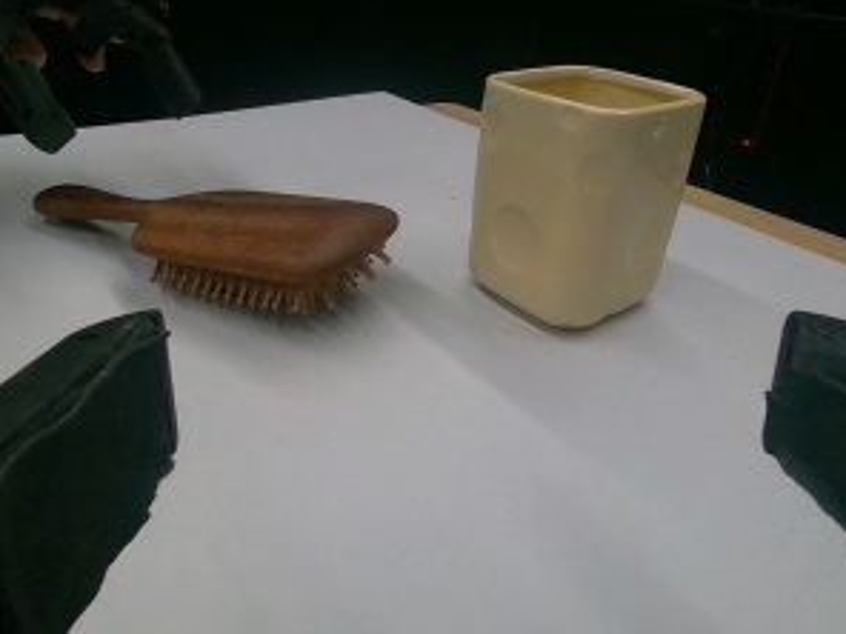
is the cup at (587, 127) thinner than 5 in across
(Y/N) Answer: Y
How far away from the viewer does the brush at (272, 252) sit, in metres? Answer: 0.271
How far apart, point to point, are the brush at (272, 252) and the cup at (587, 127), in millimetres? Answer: 142
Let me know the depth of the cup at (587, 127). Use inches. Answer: 9.8
